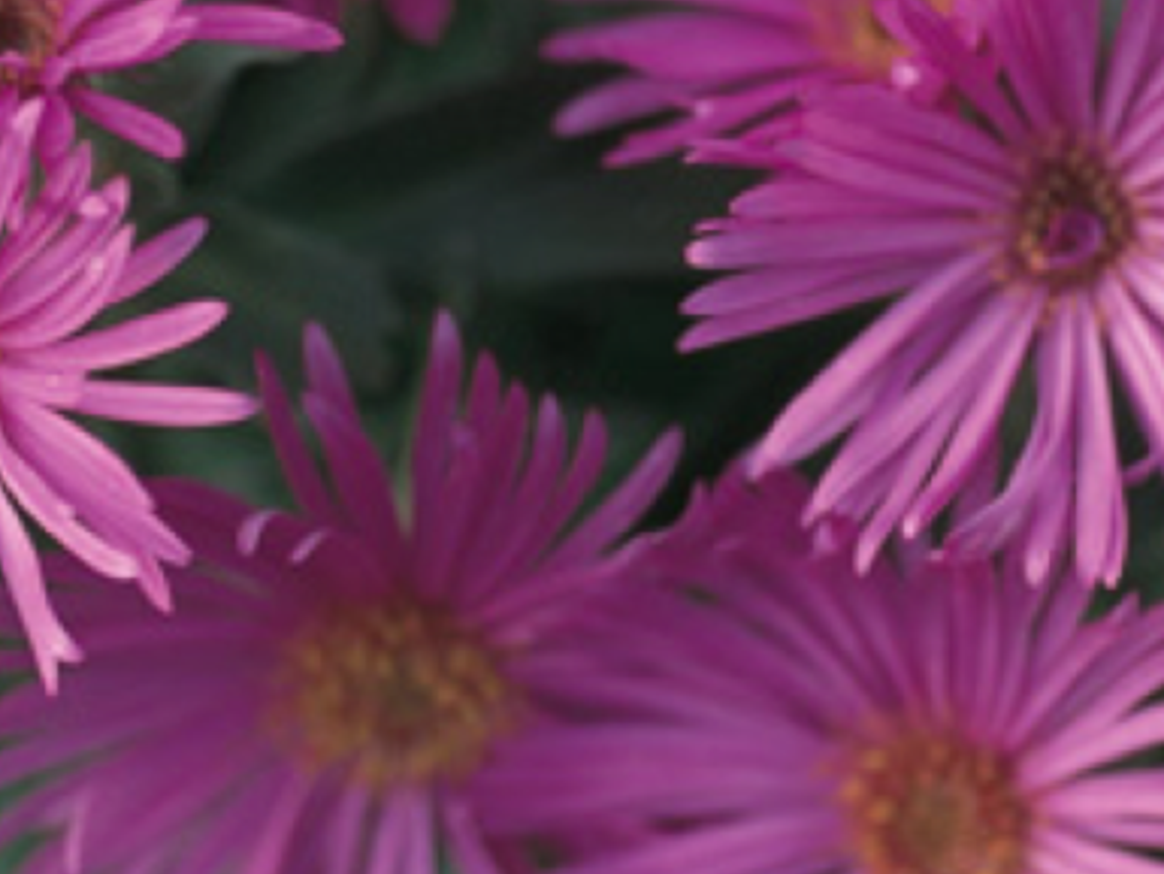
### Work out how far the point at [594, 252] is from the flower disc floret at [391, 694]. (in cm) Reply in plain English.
Best guess: 2.7 cm.

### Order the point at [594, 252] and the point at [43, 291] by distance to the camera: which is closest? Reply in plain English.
Looks like the point at [43, 291].

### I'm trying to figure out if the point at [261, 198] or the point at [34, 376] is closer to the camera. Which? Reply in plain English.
The point at [34, 376] is nearer the lens.

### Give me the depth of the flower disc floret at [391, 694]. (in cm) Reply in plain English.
I'd estimate 24.0 cm.

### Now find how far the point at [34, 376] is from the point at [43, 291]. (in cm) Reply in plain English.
I get 0.5 cm.

